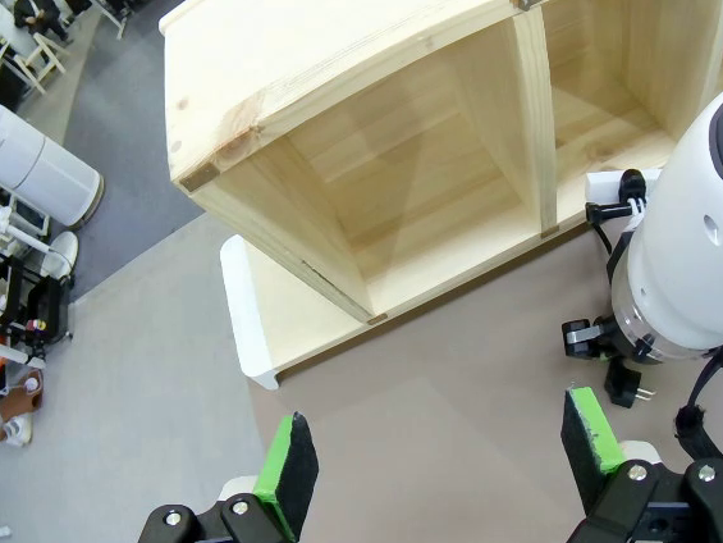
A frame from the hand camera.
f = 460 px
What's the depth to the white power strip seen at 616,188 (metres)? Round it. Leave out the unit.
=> 0.31
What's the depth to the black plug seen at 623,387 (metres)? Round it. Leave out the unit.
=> 0.36
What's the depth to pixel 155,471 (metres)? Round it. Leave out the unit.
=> 1.47
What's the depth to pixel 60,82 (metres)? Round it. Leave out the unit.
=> 3.44
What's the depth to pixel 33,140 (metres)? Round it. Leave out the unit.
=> 1.82
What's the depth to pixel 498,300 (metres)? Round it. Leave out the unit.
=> 0.48
